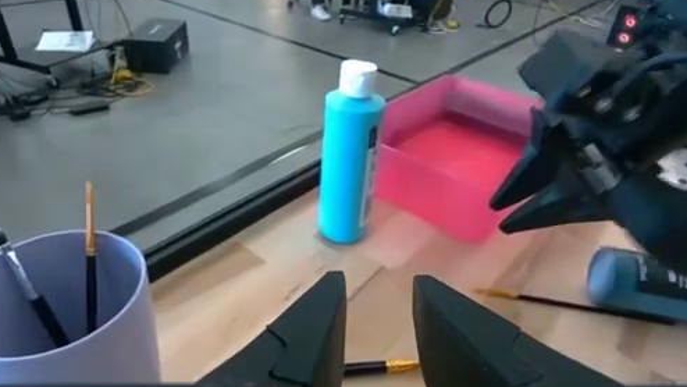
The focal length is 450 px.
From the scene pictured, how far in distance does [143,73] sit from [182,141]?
97.9 centimetres

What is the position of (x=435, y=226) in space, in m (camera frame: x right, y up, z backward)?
(0.094, -0.034, -0.461)

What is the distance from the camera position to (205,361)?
1.020 feet

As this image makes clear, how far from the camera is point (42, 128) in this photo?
7.436ft

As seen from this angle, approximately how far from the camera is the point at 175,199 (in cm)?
187.1

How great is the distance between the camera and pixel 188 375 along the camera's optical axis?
0.986 ft

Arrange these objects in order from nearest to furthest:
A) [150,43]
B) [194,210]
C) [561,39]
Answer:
[561,39], [194,210], [150,43]

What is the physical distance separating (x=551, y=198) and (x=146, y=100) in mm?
2692

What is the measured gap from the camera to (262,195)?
0.460 metres

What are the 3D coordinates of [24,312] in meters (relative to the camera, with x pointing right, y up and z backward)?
(-0.155, -0.058, -0.213)

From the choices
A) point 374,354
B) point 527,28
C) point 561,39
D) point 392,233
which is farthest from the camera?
point 527,28

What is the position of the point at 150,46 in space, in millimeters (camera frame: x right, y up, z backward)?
(-1231, 935, -2892)

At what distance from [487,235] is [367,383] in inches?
8.10

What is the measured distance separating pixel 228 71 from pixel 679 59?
3.054 metres

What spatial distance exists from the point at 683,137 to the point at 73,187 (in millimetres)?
2118

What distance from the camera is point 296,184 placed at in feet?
1.587

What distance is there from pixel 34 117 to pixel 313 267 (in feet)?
8.429

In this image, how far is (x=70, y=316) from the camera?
0.229 meters

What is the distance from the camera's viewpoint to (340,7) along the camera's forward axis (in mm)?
4182

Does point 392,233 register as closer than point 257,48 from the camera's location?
Yes

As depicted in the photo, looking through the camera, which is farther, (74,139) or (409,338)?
(74,139)

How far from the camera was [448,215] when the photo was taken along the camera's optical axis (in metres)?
0.443
